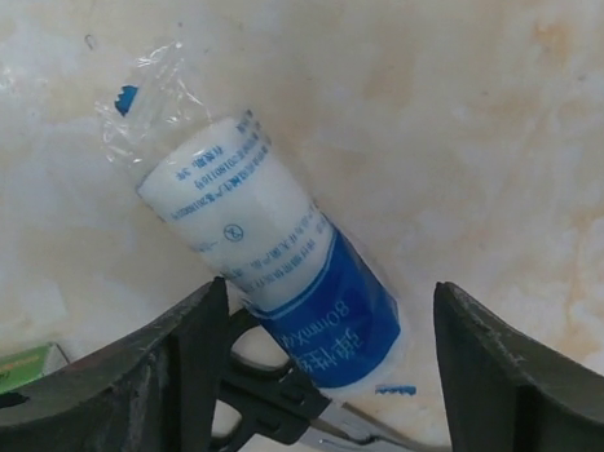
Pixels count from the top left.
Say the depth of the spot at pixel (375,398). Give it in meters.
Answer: About 0.200 m from the camera.
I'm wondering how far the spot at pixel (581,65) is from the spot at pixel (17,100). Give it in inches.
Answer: Somewhere around 6.1 in.
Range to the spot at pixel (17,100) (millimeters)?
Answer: Roughly 145 mm from the viewpoint.
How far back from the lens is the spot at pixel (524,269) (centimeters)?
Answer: Its depth is about 18.4 cm.
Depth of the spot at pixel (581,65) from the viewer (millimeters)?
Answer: It's about 157 mm away.
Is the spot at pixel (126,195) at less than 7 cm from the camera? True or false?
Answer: False.
